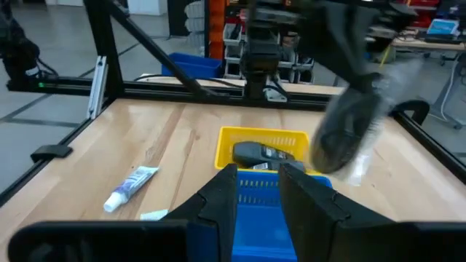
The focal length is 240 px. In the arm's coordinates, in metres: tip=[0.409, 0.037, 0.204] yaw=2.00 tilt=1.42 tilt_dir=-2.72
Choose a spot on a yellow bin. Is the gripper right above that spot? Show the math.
Yellow bin: pixel (288, 140)
Spot straight below the gripper: below the image
Error right in the image ~ 0.091 m
Error up in the image ~ 0.267 m
Image right, in the arm's axes = (cos(yaw), sin(yaw)) = (cos(2.00), sin(2.00)) = (-0.416, 0.909)
Image up, in the arm's axes = (-sin(yaw), cos(yaw)) = (-0.909, -0.416)
Move = error right * image right + error up * image up = 0.091 * (-0.416, 0.909) + 0.267 * (-0.909, -0.416) = (-0.281, -0.028) m
Goal = tip + move = (0.409, 0.037) + (-0.281, -0.028) = (0.128, 0.009) m
Length of the move = sqrt((-0.281)**2 + (-0.028)**2) = 0.282 m
Lined up (within 0.02 m)? 0.282 >= 0.02, so no
